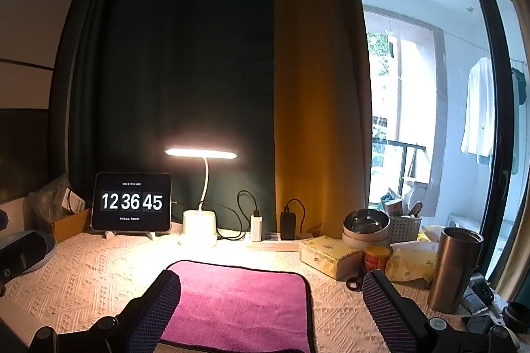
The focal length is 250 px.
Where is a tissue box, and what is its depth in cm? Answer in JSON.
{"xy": [336, 259], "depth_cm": 50.3}
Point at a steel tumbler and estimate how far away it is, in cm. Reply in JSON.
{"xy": [460, 244], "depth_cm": 33.2}
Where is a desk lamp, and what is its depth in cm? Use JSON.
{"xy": [199, 224], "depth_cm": 66.2}
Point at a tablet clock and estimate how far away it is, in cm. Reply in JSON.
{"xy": [129, 202], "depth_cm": 64.8}
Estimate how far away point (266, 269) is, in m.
0.56
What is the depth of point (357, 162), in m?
0.64
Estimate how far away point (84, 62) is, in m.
0.55
